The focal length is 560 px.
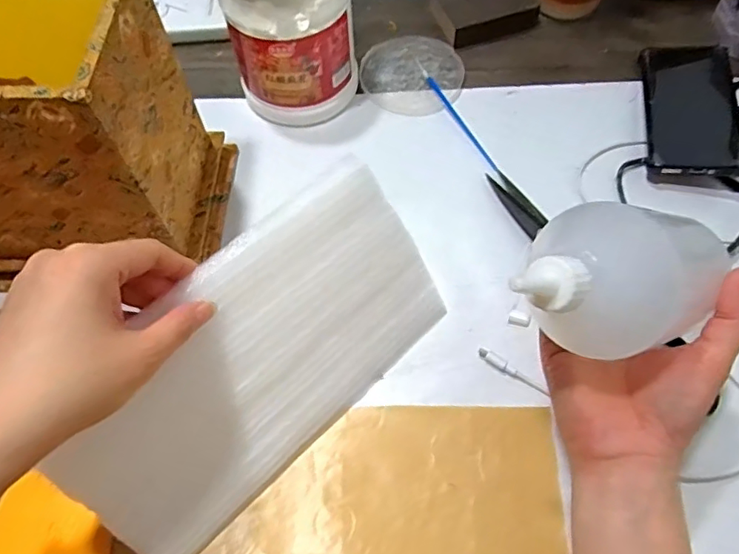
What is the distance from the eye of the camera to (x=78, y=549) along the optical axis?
372mm

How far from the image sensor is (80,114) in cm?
30.3

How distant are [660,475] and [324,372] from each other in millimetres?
215

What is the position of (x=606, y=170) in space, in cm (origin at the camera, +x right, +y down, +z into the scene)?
(21.2, -9.5, 49.9)

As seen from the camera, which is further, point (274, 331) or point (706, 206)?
point (706, 206)

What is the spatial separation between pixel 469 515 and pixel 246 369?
17.8 cm

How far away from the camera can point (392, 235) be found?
401mm

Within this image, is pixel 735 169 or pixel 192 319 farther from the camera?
pixel 735 169

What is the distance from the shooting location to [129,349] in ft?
0.869

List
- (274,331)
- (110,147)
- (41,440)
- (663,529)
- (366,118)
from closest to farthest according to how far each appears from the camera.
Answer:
(41,440)
(663,529)
(110,147)
(274,331)
(366,118)

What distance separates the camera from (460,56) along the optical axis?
1.903 ft

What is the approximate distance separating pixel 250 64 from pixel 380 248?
22.4cm

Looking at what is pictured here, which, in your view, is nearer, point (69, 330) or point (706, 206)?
point (69, 330)

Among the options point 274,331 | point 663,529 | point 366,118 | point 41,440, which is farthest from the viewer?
point 366,118

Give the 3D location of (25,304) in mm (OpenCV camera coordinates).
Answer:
(-159, 12, 258)

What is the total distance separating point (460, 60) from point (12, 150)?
0.417 meters

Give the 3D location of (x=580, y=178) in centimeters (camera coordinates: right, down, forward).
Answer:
(18.9, -8.8, 49.9)

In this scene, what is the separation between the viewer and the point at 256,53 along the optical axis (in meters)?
0.478

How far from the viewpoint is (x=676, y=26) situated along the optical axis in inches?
23.16

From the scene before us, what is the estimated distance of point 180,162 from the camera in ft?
1.401

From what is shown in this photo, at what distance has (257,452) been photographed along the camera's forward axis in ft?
1.238

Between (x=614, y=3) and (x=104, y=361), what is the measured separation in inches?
24.79

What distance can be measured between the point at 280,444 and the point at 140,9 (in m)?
0.299
